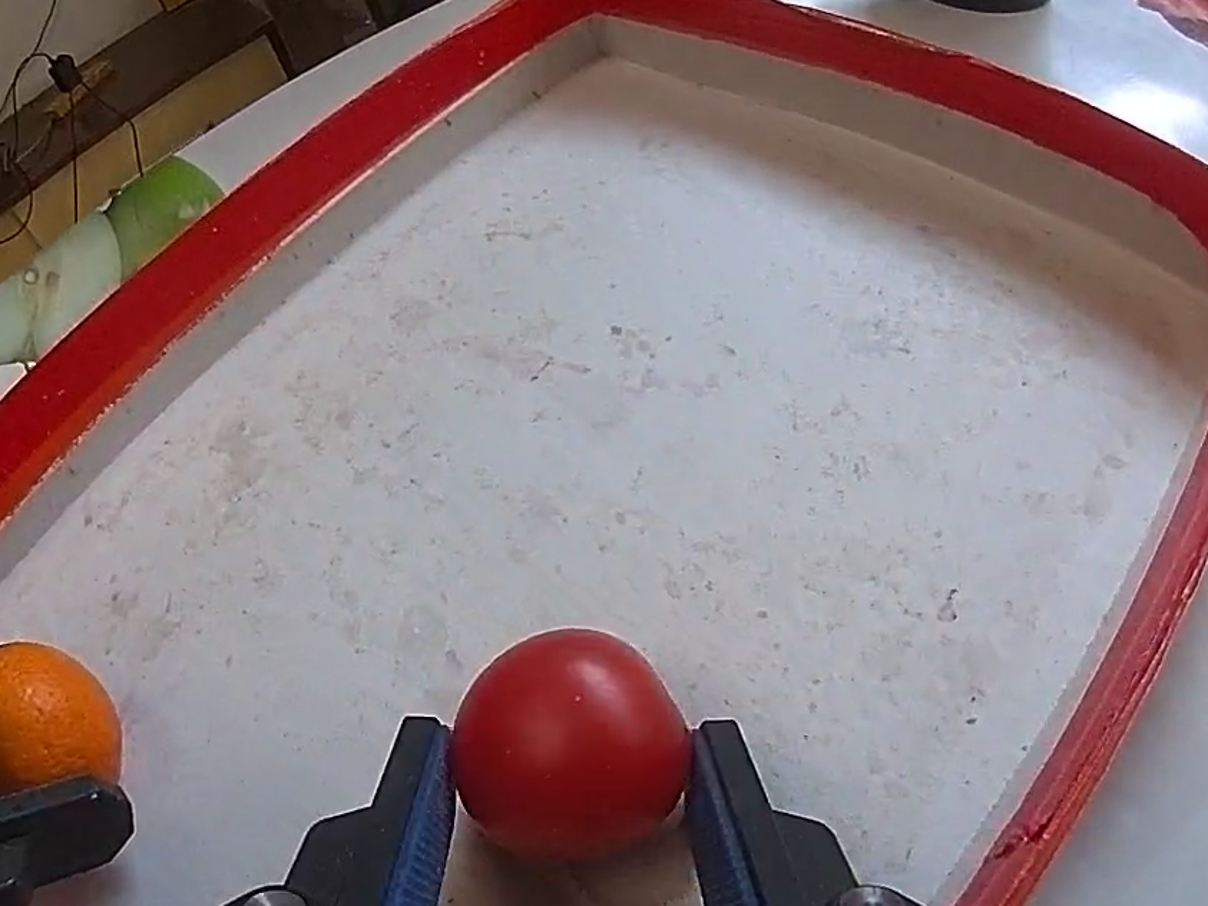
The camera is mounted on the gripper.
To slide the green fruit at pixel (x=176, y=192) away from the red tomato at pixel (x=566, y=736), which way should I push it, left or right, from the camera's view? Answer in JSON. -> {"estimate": "left"}
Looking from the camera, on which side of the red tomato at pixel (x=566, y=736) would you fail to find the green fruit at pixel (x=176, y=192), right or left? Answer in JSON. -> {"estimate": "right"}
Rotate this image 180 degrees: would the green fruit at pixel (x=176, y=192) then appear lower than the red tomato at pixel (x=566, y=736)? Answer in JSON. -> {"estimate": "yes"}
